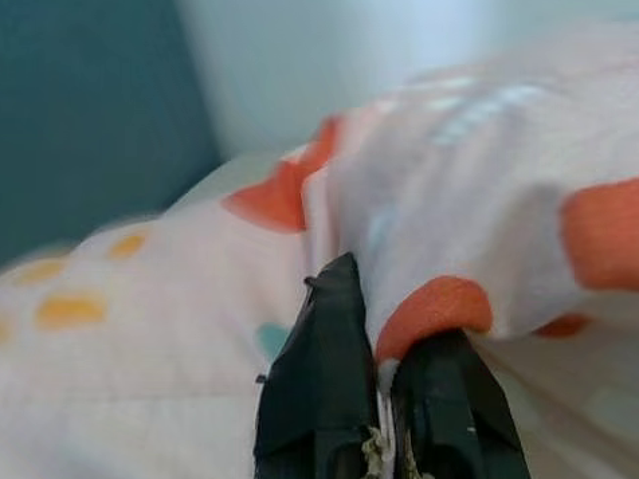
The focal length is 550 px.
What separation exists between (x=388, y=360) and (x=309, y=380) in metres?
0.01

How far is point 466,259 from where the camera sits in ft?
0.25

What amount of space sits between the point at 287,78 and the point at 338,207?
0.79 m

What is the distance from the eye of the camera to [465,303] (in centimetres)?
7.4

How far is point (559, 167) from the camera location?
0.252ft

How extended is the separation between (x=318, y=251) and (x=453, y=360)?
5.8 centimetres

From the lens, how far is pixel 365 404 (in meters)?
0.07

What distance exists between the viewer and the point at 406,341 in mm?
74

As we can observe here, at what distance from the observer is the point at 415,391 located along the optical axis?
0.07 meters

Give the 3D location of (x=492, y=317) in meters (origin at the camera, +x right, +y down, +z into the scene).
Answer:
(0.023, 0.010, 0.075)

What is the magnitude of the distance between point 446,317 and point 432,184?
0.02 metres

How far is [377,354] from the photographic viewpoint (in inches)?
2.94

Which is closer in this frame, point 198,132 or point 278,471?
point 278,471

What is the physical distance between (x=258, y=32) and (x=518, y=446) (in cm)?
86.2

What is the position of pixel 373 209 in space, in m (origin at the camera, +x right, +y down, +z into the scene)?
(0.009, -0.005, 0.096)

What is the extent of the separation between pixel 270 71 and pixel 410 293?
84.0cm

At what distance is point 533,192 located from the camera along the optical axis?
0.07m

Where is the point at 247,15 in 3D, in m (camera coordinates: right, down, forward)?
(-0.110, -0.346, 0.845)

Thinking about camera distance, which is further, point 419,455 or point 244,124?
point 244,124

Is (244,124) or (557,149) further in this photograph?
(244,124)

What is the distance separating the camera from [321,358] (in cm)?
7.2
